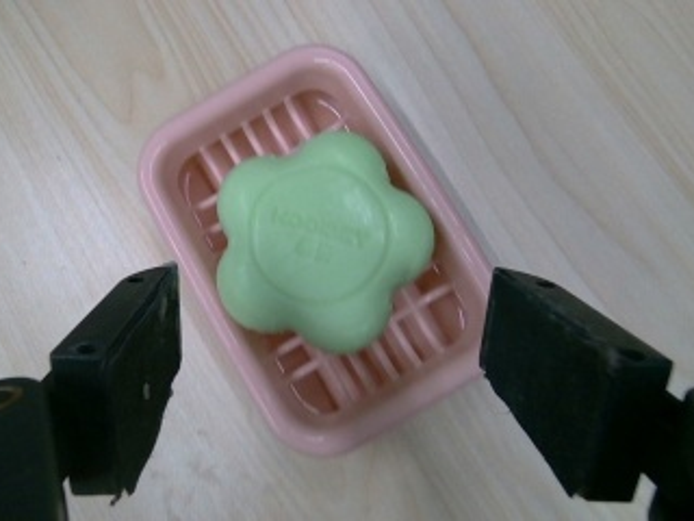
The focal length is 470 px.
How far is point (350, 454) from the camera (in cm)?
17.4
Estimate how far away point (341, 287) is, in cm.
12.8
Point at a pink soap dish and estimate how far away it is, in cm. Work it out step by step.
Location: (332, 398)
Edge pixels: (229, 88), (417, 408)
Span in the image = √((417 − 229)² + (408 − 88)²) = 371 px
Real span ≈ 11.9 cm
Distance = focal length × real span ÷ span in the image = 470 × 11.9 ÷ 371 = 15.1 cm
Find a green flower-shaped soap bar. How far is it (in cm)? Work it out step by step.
Location: (328, 233)
Edge pixels: (325, 135), (325, 350)
Span in the image = 350 − 135 = 215 px
Real span ≈ 6.2 cm
Distance = focal length × real span ÷ span in the image = 470 × 6.2 ÷ 215 = 13.6 cm
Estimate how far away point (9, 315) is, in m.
0.19
